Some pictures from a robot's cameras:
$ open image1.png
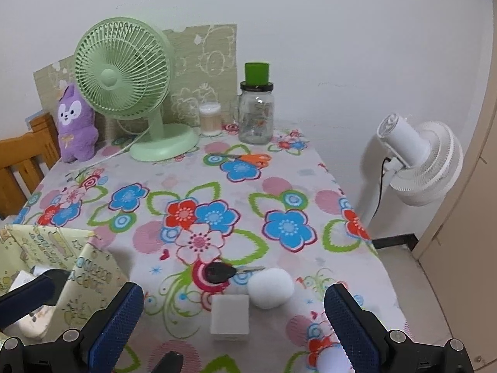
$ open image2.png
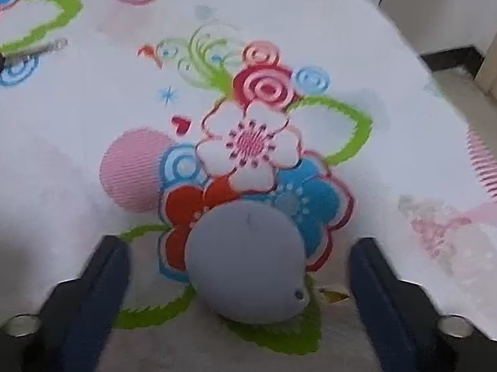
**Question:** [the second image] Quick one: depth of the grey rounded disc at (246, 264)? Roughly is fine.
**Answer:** 124 mm from the camera.

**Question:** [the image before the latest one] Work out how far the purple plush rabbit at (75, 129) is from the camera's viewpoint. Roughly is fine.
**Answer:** Depth: 477 mm.

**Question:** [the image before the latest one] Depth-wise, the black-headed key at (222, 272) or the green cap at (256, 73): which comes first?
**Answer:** The black-headed key is closer to the camera.

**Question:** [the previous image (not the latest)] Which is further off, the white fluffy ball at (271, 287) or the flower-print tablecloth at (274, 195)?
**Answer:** The flower-print tablecloth sits farther back.

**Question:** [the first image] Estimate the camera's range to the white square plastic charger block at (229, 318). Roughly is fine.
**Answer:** Around 229 mm.

